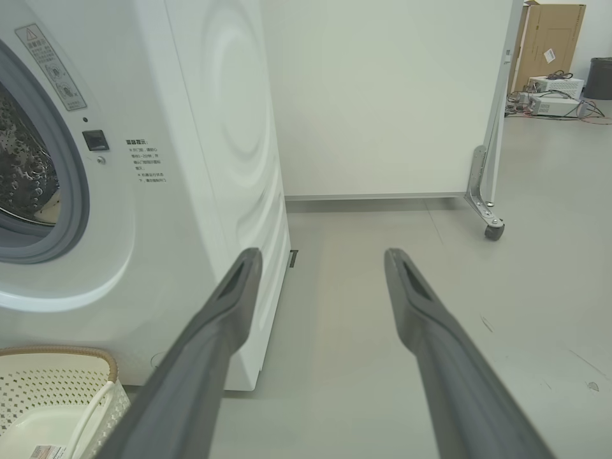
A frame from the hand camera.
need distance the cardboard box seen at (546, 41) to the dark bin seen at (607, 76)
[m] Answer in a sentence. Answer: The vector from the cardboard box seen at (546, 41) to the dark bin seen at (607, 76) has a length of 0.512 m.
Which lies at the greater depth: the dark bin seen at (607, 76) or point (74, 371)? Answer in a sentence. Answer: In this photo, of the dark bin seen at (607, 76) and point (74, 371), the more distant one is the dark bin seen at (607, 76).
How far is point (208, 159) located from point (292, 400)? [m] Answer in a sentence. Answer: As the crow flies, point (208, 159) to point (292, 400) is 0.439 m.
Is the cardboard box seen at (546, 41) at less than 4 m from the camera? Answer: Yes
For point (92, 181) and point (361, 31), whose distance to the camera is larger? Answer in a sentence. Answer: As for point (92, 181) and point (361, 31), the farther away is point (361, 31).
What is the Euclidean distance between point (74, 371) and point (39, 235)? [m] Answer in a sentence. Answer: The real-world distance between point (74, 371) and point (39, 235) is approximately 0.237 m.
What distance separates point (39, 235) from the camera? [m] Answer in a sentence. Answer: The distance from the camera to point (39, 235) is 0.474 m.
